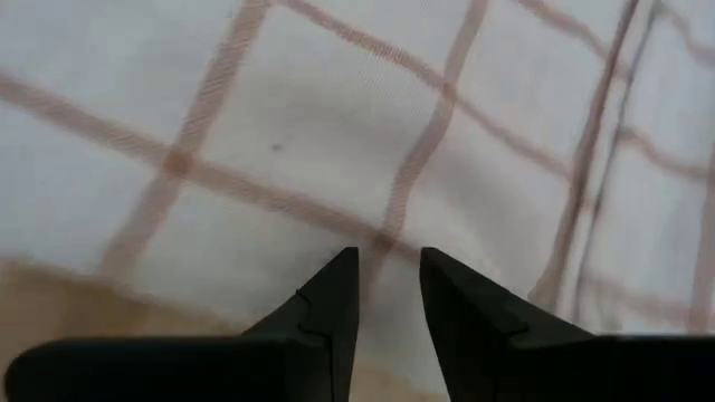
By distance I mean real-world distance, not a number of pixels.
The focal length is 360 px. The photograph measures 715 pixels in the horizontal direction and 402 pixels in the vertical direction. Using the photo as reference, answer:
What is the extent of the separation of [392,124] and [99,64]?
87 mm

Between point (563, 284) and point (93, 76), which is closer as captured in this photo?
point (93, 76)

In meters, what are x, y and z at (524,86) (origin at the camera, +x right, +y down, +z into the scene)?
(0.063, -0.045, 0.137)

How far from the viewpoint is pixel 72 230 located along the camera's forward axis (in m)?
0.096

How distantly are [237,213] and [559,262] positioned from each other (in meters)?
0.116

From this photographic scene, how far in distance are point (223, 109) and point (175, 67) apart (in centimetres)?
1.8

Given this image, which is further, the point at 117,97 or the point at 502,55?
the point at 502,55

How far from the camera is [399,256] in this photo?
11.9 cm

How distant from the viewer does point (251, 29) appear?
0.111 m

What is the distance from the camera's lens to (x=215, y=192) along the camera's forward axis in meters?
0.106

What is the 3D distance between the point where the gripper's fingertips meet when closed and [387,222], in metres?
0.016

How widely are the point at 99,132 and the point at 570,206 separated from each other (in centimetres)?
15.9

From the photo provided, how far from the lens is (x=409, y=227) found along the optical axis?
0.120 meters

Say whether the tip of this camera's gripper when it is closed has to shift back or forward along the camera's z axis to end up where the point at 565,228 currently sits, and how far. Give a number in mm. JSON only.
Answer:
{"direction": "forward", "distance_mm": 29}

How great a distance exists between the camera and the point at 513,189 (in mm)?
132

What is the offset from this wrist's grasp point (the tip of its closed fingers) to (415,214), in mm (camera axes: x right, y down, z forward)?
(8, -16, 12)

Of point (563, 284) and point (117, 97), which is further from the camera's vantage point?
point (563, 284)

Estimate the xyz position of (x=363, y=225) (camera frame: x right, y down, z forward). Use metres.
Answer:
(0.001, 0.006, 0.117)

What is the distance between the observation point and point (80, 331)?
0.319 feet

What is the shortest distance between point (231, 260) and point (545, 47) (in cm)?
13.9

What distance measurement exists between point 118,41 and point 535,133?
0.141m

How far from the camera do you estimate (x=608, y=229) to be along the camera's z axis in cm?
14.4

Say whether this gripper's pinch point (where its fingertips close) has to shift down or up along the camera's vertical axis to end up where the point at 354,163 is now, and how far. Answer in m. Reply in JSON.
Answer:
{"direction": "up", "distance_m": 0.033}

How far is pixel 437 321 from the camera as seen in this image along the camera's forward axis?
0.090 meters

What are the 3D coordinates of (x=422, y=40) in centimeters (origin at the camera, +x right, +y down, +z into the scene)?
(2.2, -5.8, 12.7)
